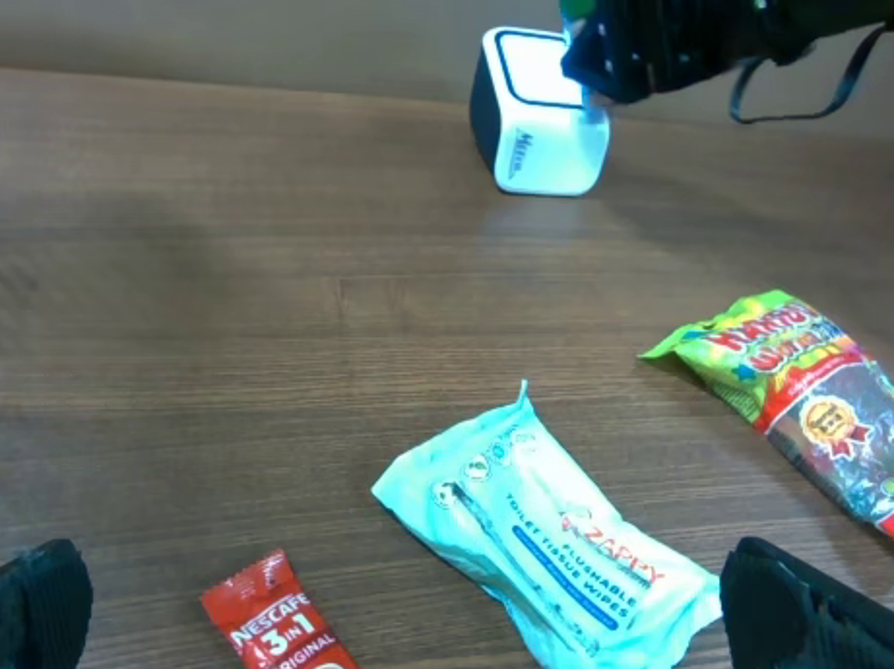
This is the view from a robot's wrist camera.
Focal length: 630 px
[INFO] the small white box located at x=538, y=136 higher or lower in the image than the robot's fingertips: Higher
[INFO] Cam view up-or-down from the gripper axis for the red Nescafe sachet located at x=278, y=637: Down
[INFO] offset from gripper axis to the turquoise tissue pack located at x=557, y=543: 6 cm to the right, 10 cm down
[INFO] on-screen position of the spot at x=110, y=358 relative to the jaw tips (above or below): Above
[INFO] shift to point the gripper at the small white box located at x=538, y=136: 9 cm to the right, 1 cm up
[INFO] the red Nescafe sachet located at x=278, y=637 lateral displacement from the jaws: 5 cm to the left
